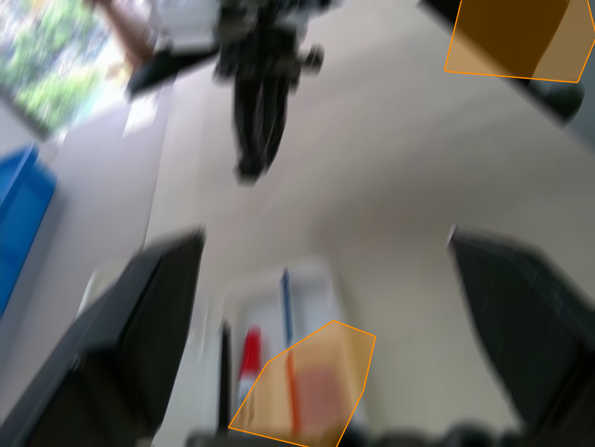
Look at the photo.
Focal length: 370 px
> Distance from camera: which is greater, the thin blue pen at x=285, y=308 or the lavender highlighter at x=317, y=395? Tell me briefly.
It would be the thin blue pen.
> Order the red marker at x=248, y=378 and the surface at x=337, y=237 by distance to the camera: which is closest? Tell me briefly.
The red marker at x=248, y=378 is nearer the lens.
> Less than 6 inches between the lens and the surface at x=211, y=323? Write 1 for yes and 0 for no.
0
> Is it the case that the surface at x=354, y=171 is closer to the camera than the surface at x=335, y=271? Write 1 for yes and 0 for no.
0
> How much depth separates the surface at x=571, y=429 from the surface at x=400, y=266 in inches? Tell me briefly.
by 7.8 inches
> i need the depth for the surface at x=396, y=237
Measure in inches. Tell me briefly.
Roughly 10.8 inches from the viewpoint.
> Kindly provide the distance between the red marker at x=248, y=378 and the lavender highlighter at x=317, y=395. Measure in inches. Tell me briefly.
1.9 inches
